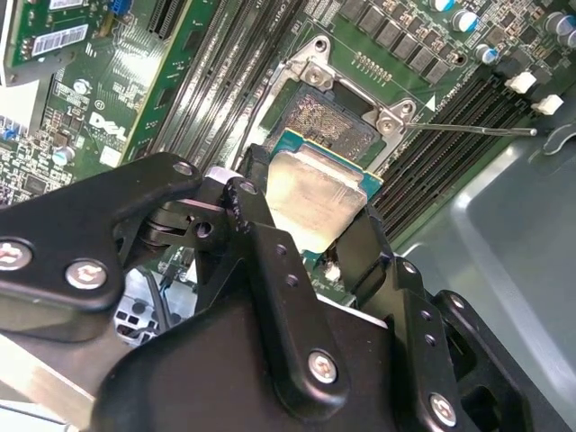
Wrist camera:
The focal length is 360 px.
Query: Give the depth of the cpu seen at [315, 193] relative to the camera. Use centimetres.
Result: 14.2 cm
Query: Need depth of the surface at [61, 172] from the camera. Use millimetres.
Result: 214 mm
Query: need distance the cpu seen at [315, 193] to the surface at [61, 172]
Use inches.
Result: 6.5 in
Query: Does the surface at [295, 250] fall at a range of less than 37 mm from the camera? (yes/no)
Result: no
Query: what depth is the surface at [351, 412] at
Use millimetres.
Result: 64 mm
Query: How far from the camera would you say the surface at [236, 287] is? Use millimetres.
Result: 88 mm
